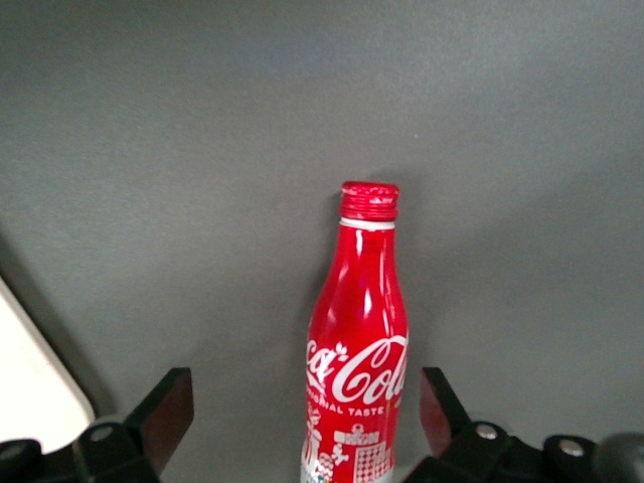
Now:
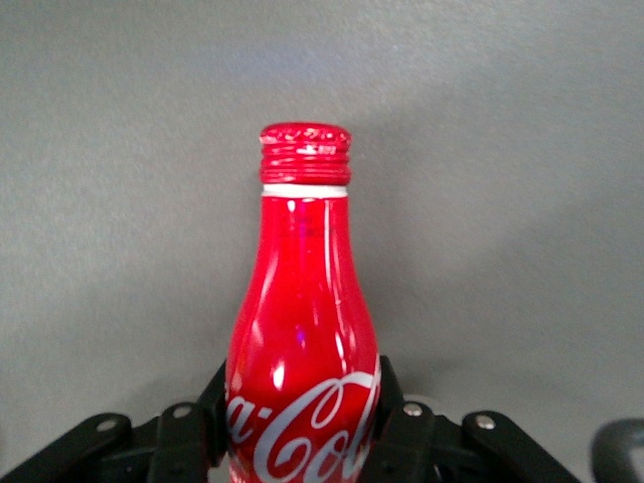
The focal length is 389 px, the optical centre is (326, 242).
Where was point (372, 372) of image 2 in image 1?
moved
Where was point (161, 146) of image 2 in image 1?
[244, 205]
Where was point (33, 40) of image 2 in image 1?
[156, 130]
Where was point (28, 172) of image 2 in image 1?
[147, 222]
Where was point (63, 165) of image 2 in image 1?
[172, 217]
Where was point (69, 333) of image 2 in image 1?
[171, 338]
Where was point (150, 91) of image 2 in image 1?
[238, 165]
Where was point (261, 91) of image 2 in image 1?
[318, 166]
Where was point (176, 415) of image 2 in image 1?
on the gripper
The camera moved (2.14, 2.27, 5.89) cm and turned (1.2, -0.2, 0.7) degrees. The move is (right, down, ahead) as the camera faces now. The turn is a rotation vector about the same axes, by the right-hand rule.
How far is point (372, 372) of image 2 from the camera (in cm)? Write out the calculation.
Same point in image 1: it moved, so can't triangulate
Estimated depth ~ 11.4 cm
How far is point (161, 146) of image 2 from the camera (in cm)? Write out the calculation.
Same point in image 1: (244, 205)
Lens distortion: small
With the camera's turn undone = (244, 205) rotated by (-1.2, 0.2, -0.7) degrees = (245, 214)
Parallax in x = 245 - 161 = 84 px
Pixels from centre = 245 - 326 = -81 px
Depth = (focal length * move right - pixels from centre * move ahead) / parallax = (389 * 2.14 - (-81) * 5.89) / 84 = (832.46 - (-477.09)) / 84 = 1309.55 / 84 = 15.6 cm
